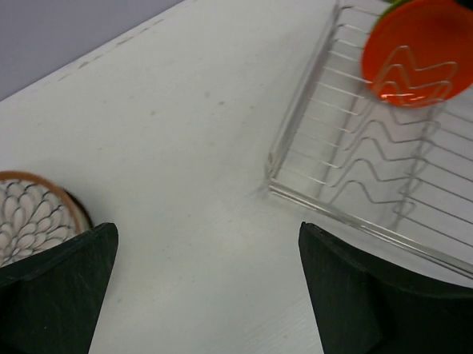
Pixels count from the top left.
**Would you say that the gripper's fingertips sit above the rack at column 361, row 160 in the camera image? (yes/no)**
no

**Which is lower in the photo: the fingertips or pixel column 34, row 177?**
the fingertips

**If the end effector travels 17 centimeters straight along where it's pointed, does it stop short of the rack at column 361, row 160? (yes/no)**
yes

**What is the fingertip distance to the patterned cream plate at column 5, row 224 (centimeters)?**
35.6

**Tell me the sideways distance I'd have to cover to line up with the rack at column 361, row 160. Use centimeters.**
right: 21.4

